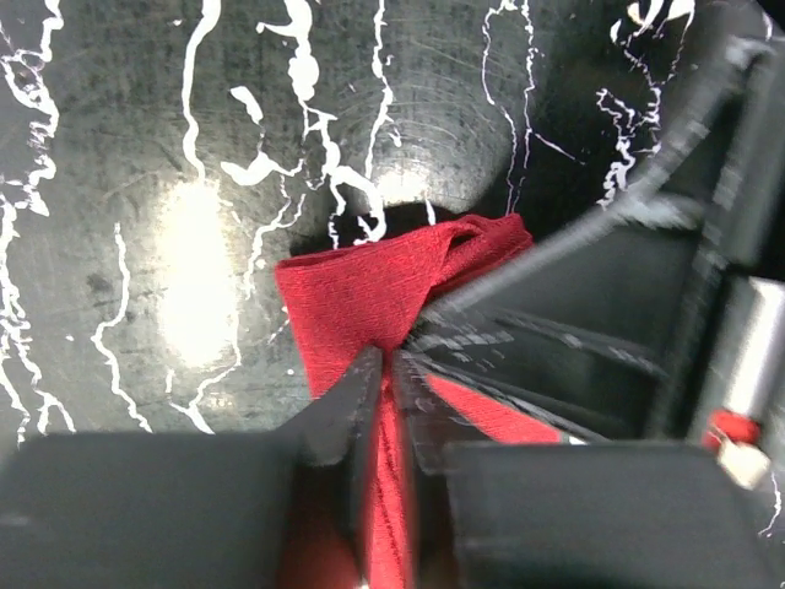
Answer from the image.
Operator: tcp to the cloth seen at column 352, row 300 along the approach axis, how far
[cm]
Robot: ~1.3 centimetres.
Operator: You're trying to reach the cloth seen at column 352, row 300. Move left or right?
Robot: Left.
